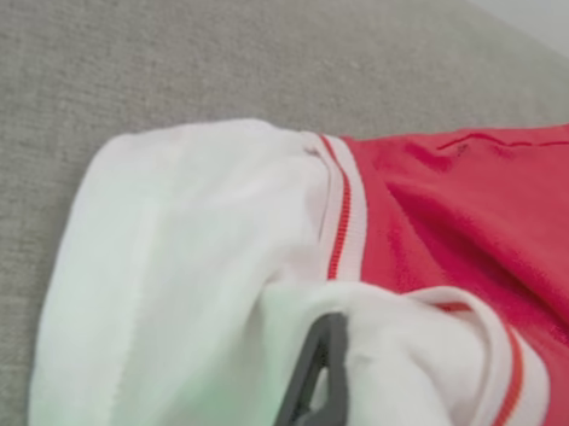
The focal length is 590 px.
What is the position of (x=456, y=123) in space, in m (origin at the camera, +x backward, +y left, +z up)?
(-0.251, -0.072, 0.038)

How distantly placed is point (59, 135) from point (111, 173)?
24mm

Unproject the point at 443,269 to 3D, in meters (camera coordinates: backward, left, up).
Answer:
(-0.186, -0.050, -0.018)

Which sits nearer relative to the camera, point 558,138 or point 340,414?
point 340,414

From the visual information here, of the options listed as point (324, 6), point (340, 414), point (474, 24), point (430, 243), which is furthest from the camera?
point (474, 24)

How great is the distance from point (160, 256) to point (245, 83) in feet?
0.286

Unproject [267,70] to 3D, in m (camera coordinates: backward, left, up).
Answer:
(-0.209, 0.006, 0.048)

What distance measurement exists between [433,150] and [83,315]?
140mm

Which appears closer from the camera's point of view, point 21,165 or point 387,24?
point 21,165

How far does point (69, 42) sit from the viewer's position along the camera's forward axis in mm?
177

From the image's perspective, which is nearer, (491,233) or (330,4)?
(491,233)

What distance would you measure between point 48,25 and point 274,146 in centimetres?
7.7

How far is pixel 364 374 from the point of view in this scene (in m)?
0.081

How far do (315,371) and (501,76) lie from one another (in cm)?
25.7

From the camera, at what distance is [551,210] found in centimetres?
24.3

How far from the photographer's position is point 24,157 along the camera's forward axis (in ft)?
0.492

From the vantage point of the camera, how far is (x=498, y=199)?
9.00 inches

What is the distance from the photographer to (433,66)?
0.881 feet

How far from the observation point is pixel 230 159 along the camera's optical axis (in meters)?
0.146

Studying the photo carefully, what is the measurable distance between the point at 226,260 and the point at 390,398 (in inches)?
2.33

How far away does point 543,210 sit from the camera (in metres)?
0.240

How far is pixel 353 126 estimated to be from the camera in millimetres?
212

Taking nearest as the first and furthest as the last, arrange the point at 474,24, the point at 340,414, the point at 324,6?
the point at 340,414 → the point at 324,6 → the point at 474,24
